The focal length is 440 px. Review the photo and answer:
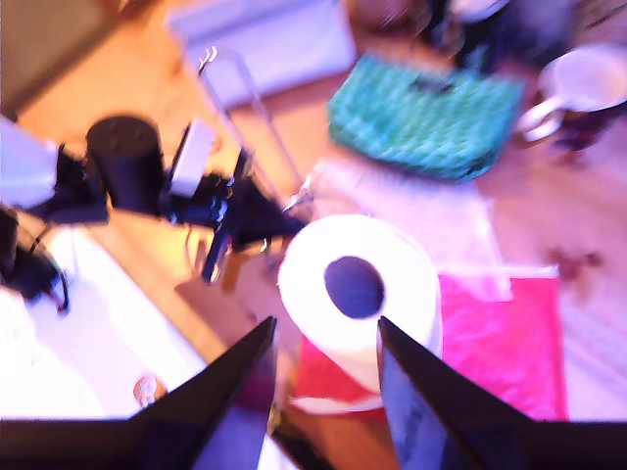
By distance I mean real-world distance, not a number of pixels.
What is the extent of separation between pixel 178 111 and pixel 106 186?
1.001ft

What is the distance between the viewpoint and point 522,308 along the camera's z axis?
445 millimetres

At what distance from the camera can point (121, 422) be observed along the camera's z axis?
0.06 meters

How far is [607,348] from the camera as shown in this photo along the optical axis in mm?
417

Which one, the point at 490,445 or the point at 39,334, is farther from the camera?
the point at 39,334

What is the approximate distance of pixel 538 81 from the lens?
1.844 feet

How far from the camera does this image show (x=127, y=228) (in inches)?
24.20

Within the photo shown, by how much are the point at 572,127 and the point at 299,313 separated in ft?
1.26

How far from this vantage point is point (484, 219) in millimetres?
495

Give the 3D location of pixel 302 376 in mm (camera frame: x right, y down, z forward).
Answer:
(-19, 148, 471)

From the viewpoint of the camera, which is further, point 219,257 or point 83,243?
point 83,243

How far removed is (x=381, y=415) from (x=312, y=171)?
1.009ft

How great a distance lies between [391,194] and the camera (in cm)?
53.8

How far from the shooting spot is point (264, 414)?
0.11 meters

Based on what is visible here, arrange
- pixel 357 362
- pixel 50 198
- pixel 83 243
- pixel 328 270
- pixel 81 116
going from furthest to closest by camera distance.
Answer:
pixel 81 116 → pixel 83 243 → pixel 50 198 → pixel 328 270 → pixel 357 362

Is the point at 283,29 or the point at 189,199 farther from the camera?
the point at 283,29

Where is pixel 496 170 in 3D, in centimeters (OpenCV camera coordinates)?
(20.7, -7.8, 52.2)

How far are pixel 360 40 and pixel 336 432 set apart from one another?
540mm

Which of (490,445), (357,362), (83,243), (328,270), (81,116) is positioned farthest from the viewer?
(81,116)

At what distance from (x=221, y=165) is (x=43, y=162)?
24.9 centimetres

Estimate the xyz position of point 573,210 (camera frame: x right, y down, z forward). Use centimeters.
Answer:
(27.4, -3.0, 48.2)

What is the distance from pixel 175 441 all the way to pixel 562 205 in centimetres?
51.6

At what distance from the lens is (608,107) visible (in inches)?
17.34
